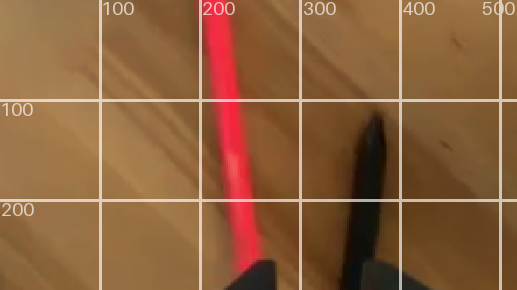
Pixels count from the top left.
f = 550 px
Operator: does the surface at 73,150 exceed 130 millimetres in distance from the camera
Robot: yes
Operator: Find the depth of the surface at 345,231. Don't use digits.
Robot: one hundred seventy-nine millimetres
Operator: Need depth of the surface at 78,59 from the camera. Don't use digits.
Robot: one hundred eighty-nine millimetres
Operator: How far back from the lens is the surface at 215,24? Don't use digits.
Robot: one hundred eighty-four millimetres
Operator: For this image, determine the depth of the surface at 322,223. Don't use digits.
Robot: one hundred eighty millimetres
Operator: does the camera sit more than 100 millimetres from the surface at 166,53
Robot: yes
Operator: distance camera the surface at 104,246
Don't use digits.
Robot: one hundred eighty-six millimetres
